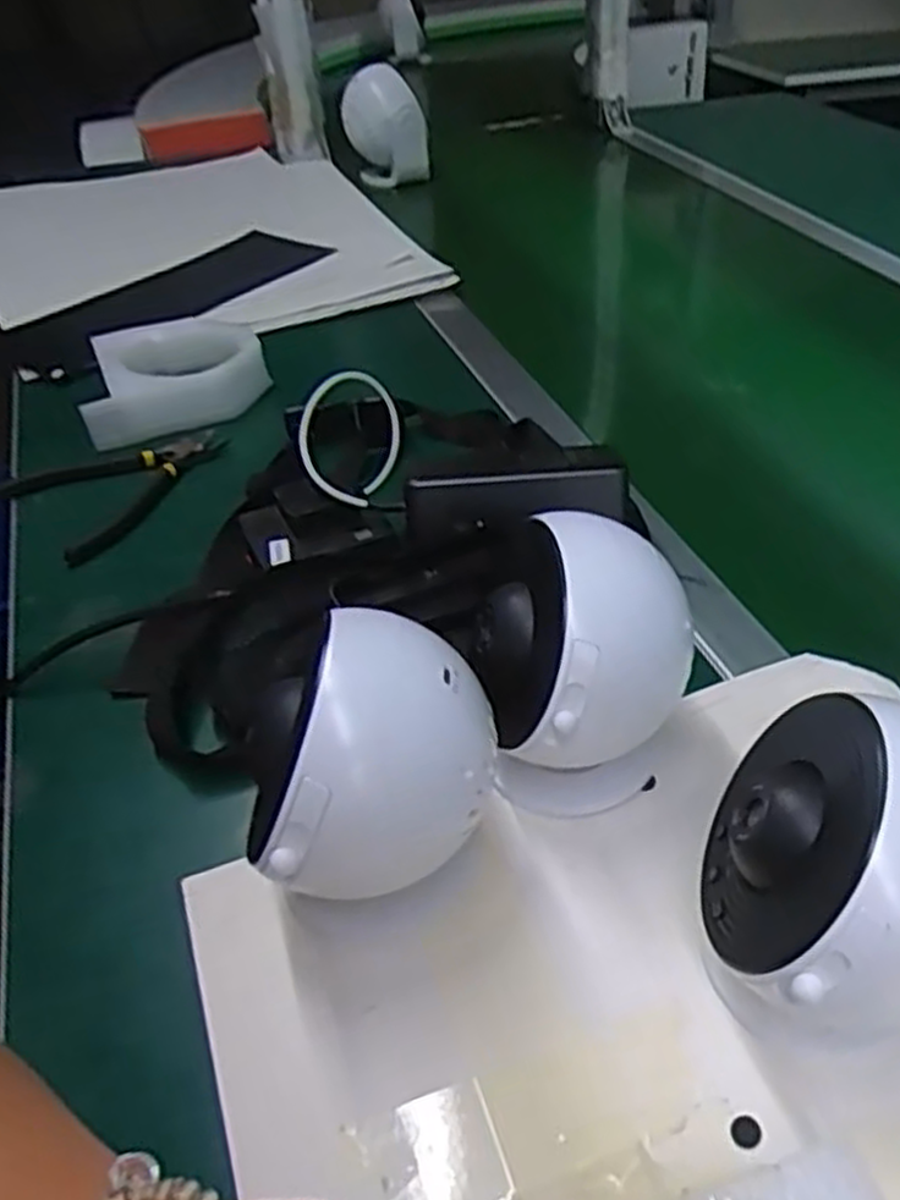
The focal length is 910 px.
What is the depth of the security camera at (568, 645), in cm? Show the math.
Edge pixels: (576, 511), (576, 816)
Physical span ≈ 13.2 cm
Span in pixels = 816 − 511 = 305 px
Distance from the camera = focal length × physical span ÷ span in pixels = 910 × 13.2 ÷ 305 = 39.4 cm
